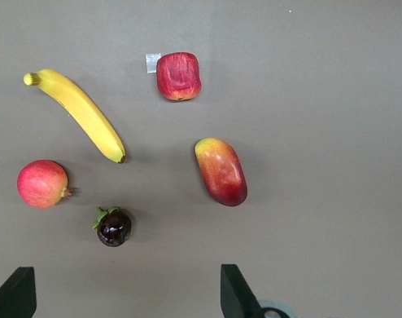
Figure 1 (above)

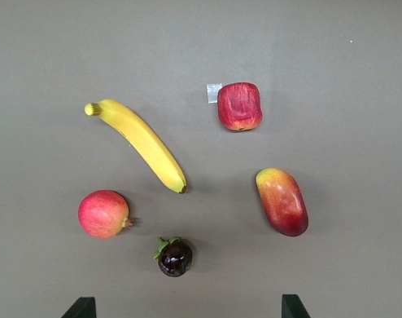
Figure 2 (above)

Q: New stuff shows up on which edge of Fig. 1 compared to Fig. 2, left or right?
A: right
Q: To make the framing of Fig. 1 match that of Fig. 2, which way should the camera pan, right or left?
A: left
